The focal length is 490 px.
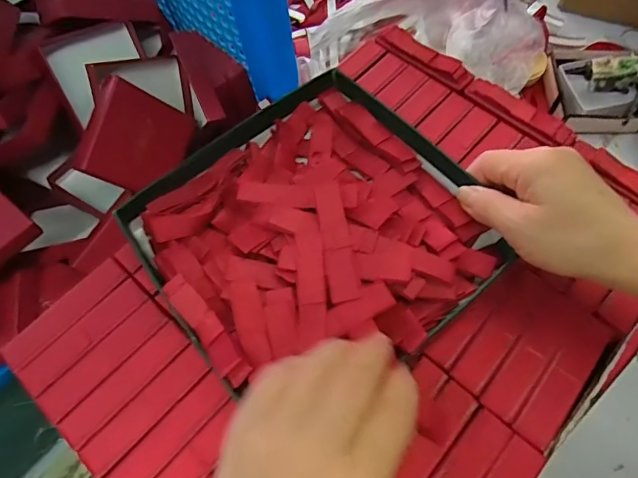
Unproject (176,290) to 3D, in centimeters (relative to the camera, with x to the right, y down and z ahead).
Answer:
(-8.3, 3.0, 28.5)

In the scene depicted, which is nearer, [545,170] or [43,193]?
[545,170]

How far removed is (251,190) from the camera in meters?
0.32

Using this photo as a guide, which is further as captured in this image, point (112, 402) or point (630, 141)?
point (630, 141)

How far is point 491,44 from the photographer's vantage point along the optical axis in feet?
1.77

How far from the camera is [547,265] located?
0.869 ft

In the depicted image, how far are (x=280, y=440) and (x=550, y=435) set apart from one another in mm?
174

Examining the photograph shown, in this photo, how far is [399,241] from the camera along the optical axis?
0.30 meters

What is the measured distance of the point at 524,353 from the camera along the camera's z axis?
0.992ft

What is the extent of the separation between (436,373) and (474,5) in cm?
45.6

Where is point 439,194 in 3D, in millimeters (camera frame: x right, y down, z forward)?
(80, -30, 323)

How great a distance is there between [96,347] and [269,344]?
0.12 meters

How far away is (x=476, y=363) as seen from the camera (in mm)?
301

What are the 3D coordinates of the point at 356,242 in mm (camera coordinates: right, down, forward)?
(22, 2, 290)

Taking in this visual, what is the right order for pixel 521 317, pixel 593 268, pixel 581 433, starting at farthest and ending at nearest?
pixel 581 433, pixel 521 317, pixel 593 268

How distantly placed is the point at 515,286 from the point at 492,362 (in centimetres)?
5.5

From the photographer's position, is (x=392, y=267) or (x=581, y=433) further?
(x=581, y=433)

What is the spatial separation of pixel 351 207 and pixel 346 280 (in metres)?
0.05

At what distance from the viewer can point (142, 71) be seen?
468 mm

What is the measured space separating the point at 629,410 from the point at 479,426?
277 millimetres

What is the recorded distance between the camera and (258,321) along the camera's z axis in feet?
0.90

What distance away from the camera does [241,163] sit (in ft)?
1.14

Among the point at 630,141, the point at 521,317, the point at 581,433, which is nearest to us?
the point at 521,317
